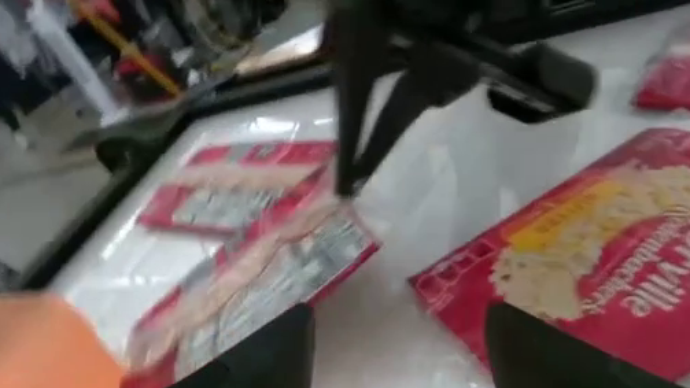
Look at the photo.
end effector tip to the packet at (645, 258) distance = 12 centimeters
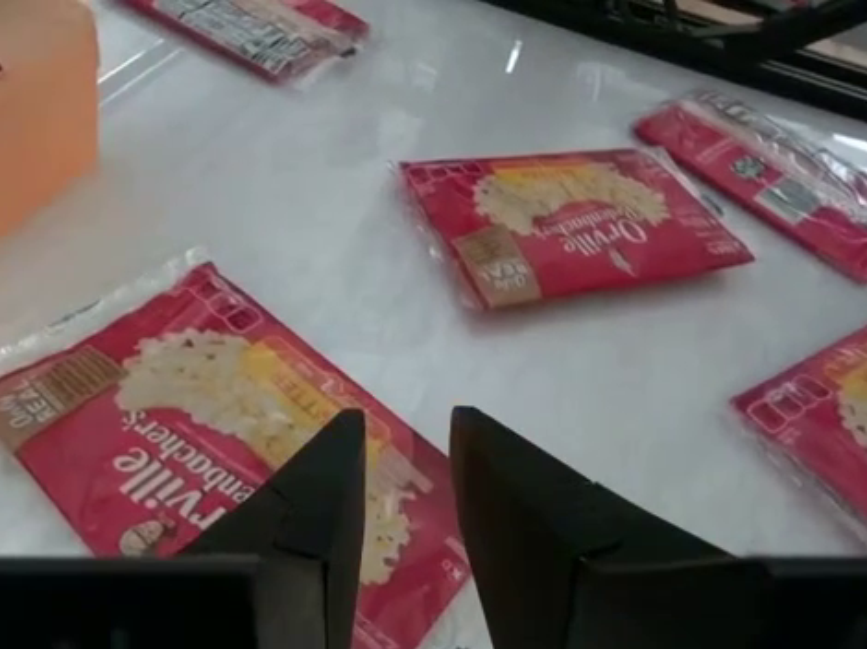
end effector tip to the packet at (578, 222) distance = 23 centimeters
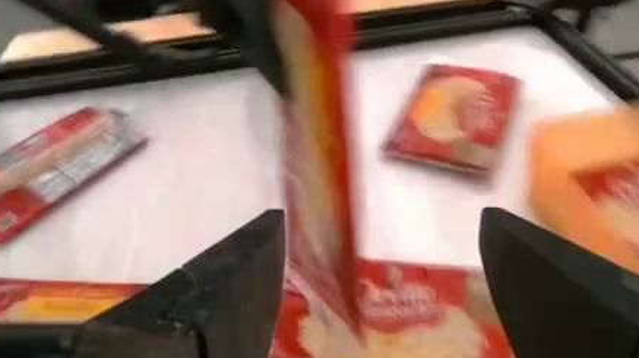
end effector tip to the packet at (3, 195) distance = 42 centimeters
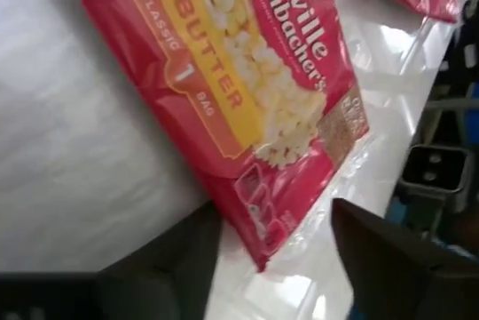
end effector tip to the bag at (236, 63) distance = 6 centimeters
